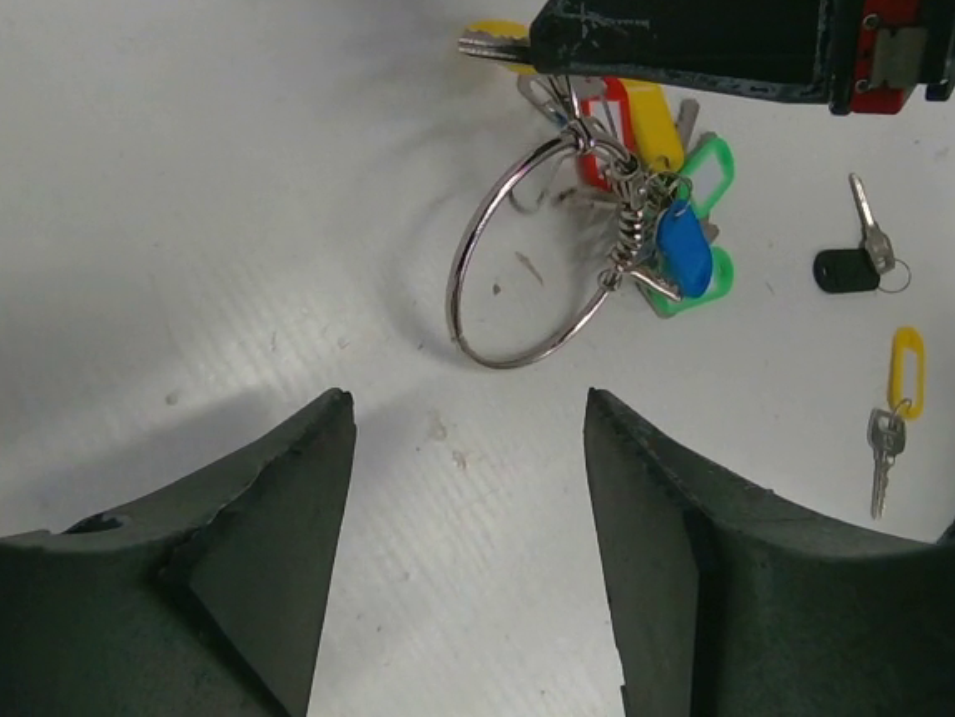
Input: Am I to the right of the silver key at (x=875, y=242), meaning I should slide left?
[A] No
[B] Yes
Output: [A]
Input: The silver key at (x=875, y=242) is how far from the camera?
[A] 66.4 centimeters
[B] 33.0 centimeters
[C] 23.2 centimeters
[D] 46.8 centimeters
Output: [B]
